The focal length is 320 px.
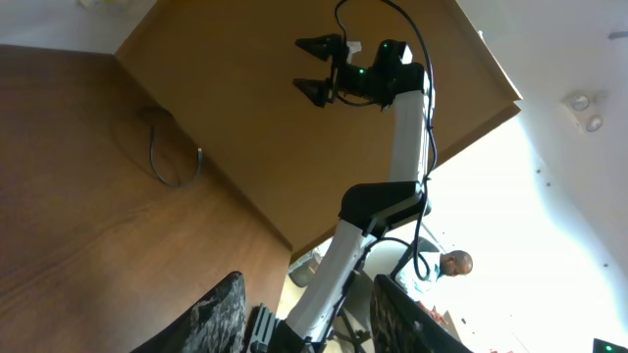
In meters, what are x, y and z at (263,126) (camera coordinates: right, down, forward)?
(-0.153, -0.153, 0.957)

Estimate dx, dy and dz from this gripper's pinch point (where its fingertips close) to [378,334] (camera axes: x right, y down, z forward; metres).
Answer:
(0.018, 0.009, -0.009)

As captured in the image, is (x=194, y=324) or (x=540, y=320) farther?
(x=540, y=320)

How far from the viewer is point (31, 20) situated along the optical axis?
2.050 ft

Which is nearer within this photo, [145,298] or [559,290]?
[145,298]

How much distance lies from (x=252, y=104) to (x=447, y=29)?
0.565m

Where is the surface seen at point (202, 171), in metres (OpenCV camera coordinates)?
(-0.322, -0.017, 0.917)

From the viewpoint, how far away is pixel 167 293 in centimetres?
56.1

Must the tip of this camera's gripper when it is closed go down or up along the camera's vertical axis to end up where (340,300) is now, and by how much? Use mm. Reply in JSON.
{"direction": "down", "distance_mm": 170}

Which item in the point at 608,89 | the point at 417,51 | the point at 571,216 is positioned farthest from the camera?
the point at 571,216

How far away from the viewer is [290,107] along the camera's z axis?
92.9cm

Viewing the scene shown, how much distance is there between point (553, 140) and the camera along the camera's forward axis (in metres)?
2.211

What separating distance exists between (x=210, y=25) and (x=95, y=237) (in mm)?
644

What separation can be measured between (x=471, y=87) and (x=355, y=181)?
41.0 cm

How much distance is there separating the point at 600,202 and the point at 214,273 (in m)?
2.961

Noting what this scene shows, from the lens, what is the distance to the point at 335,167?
3.187 ft

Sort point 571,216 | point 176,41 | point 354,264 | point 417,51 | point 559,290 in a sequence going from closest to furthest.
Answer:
point 354,264 < point 417,51 < point 176,41 < point 571,216 < point 559,290

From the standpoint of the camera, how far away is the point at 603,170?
7.510 ft

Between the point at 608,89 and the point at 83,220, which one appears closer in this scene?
the point at 83,220

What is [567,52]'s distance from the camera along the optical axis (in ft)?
6.303

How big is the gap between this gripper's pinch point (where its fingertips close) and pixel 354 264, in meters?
0.438

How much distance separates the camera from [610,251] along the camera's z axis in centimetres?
261.5

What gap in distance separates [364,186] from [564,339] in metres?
3.607

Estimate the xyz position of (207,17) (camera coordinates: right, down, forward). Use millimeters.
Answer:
(-298, -446, 881)

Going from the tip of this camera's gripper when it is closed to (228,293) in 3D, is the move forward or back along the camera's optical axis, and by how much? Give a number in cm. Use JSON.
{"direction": "back", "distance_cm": 1.7}

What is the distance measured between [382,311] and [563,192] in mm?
3184

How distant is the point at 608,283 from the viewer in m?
2.711
